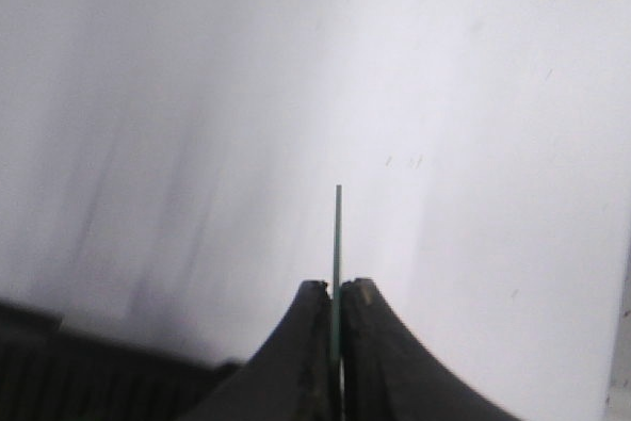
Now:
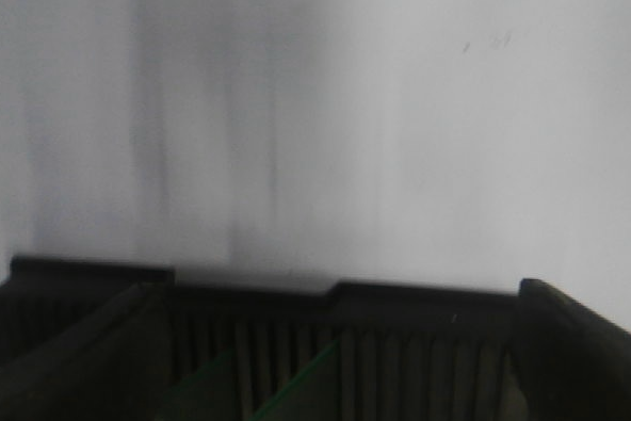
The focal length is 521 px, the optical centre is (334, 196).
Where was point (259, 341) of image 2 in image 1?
[142, 396]
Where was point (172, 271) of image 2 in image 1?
[61, 317]
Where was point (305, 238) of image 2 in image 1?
[208, 309]
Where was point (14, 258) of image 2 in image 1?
out of view
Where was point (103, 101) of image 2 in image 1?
[50, 143]
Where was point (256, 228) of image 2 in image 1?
[162, 291]
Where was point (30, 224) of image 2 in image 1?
out of view
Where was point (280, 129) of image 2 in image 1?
[213, 206]
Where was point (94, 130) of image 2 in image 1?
[29, 165]
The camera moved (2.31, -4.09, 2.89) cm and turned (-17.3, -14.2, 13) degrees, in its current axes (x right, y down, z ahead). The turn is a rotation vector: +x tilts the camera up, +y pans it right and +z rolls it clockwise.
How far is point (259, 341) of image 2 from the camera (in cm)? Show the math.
Match in image 1: (142, 396)
Lens distortion: small
With the camera's turn undone = (142, 396) rotated by (17.3, 14.2, -13) degrees = (314, 244)
Disparity in y = 244 - 341 = -97 px
Pixels from centre = 244 - 196 = 48 px
Depth = (focal length · move down - pixels from centre · move ahead) / disparity = (521 · (-4.09) - 48 · 2.89) / (-97) = (-2130.89 - 138.72) / (-97) = -2269.61 / (-97) = 23.4 cm
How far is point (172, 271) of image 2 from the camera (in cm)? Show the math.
Match in image 1: (61, 317)
Lens distortion: small
With the camera's turn undone = (61, 317) rotated by (17.3, 14.2, -13) degrees = (228, 192)
Disparity in y = 192 - 271 = -79 px
Pixels from centre = 192 - 196 = -4 px
Depth = (focal length · move down - pixels from centre · move ahead) / disparity = (521 · (-4.09) - (-4) · 2.89) / (-79) = (-2130.89 - (-11.56)) / (-79) = -2119.33 / (-79) = 26.8 cm
